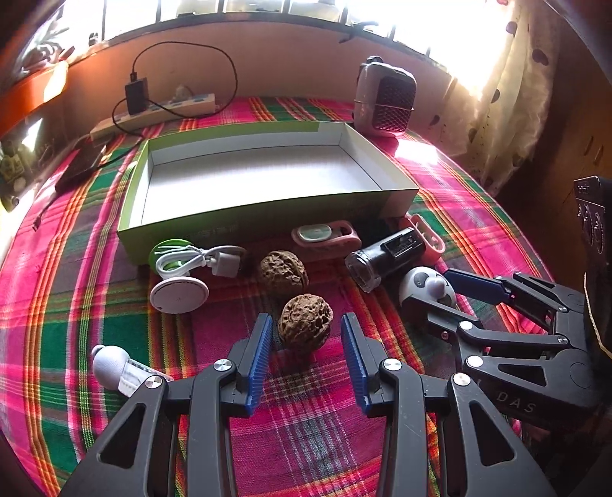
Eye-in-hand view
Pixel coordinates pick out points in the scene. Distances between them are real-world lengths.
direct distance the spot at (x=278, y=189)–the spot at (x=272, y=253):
95 mm
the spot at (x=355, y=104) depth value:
313 mm
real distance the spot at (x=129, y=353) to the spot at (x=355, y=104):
415 mm
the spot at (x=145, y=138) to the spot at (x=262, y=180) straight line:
243 mm
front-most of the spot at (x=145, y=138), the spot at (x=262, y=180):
The spot at (x=262, y=180)
